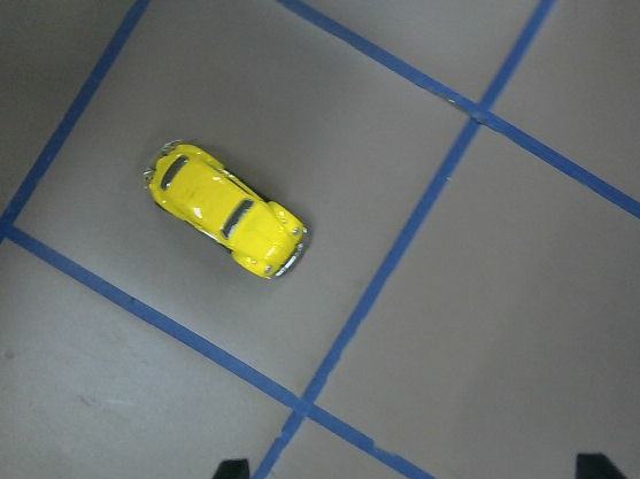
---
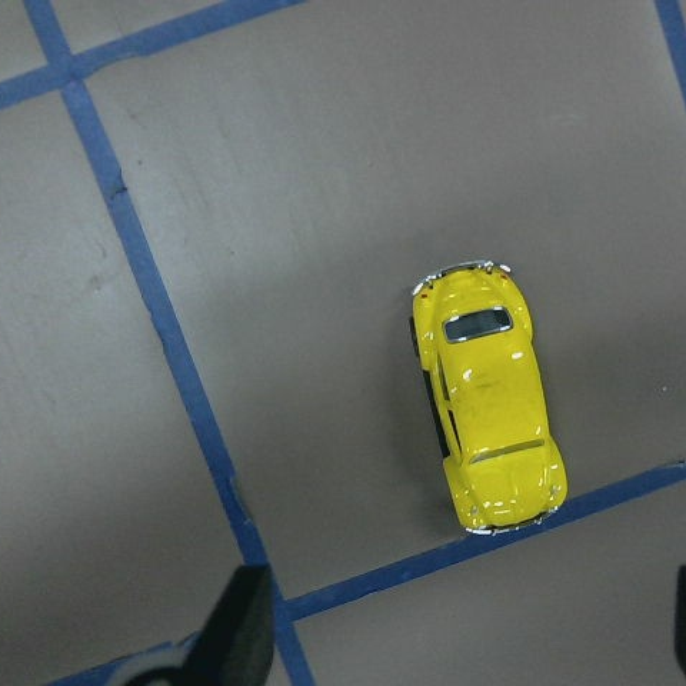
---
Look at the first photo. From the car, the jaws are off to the right as seen in the photo.
